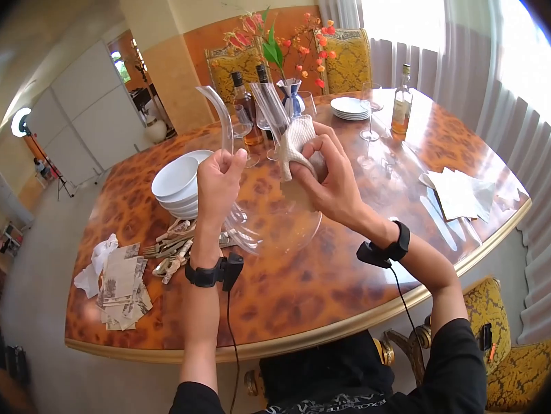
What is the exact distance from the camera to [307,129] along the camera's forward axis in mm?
265

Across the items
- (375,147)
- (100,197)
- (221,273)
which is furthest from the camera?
(100,197)

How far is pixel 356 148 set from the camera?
2.306 feet

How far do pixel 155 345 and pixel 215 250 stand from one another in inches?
13.44

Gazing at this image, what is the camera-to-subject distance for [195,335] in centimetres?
29.8

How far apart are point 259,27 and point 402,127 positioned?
2.115 ft

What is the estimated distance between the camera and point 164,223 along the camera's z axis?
25.02 inches

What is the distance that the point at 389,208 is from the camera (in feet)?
1.709

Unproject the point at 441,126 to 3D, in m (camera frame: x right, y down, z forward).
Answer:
(0.792, -0.381, 0.727)

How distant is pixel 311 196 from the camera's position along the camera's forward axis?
0.909 feet

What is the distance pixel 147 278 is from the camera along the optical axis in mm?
502

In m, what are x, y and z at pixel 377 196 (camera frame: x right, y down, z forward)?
(0.290, -0.031, 0.552)

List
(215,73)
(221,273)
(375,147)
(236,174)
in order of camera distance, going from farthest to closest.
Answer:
(215,73) → (375,147) → (221,273) → (236,174)

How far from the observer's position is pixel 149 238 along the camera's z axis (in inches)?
23.71

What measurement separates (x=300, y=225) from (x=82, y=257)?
0.906 meters

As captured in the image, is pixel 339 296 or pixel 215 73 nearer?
pixel 339 296

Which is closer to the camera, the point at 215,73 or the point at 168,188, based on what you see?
the point at 168,188

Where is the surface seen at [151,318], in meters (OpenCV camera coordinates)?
(-0.320, 0.289, 0.427)

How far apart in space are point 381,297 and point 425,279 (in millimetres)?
123

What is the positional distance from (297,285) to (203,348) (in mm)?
242

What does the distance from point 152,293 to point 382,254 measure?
0.555 m

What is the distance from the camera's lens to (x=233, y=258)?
1.120 feet

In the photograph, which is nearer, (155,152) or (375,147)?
(375,147)
